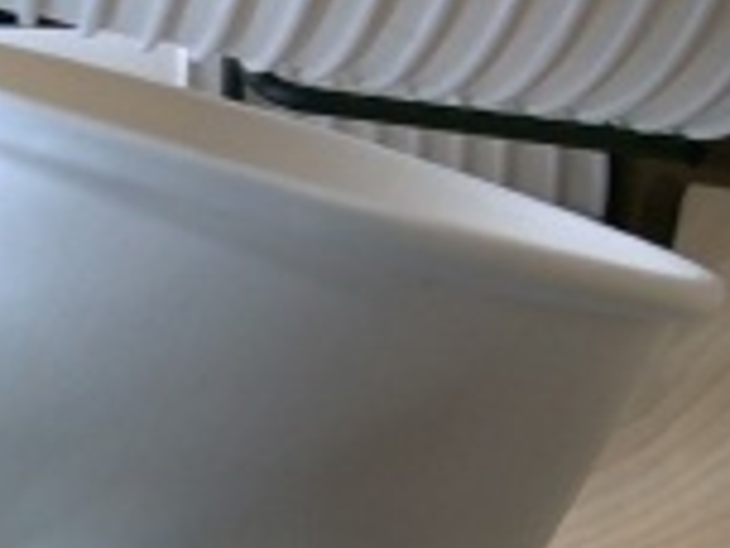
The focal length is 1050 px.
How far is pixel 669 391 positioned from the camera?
30.4 centimetres

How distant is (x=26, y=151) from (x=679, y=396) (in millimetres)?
256

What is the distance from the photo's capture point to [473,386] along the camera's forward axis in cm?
8.2

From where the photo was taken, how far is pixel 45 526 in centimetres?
8.0

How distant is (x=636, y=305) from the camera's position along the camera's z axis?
8.7 centimetres

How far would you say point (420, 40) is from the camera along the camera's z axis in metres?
0.235

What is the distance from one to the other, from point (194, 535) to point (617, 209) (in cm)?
25.2

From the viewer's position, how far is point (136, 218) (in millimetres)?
73

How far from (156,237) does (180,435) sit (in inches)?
0.60

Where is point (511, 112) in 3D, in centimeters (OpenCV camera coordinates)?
(3.5, -3.9, 27.2)

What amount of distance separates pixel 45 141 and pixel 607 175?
0.261 meters

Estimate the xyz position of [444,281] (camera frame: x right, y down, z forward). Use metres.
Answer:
(0.005, 0.001, 0.077)

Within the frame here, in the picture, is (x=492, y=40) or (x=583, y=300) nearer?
(x=583, y=300)

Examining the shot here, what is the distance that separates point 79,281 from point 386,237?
22 mm

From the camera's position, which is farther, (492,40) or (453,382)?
(492,40)

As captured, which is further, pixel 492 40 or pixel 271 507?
pixel 492 40

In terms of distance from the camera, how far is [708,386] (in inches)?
11.41

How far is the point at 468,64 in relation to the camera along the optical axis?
24.3 centimetres

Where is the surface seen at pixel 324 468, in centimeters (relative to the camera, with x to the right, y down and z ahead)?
(-0.3, 1.5, 8.1)

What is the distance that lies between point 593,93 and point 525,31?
2.9 cm

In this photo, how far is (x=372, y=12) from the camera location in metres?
0.226
